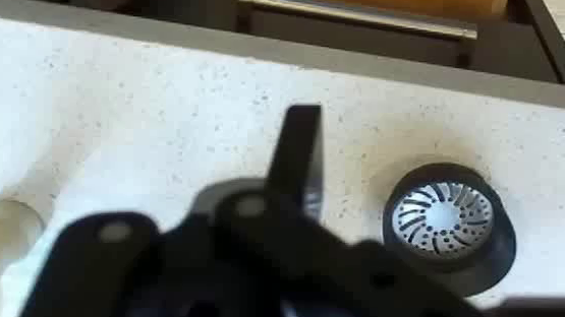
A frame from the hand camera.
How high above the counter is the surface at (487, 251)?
approximately 2.1 centimetres
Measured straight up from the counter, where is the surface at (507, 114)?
approximately 0.0 centimetres
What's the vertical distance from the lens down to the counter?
approximately 41.9 centimetres
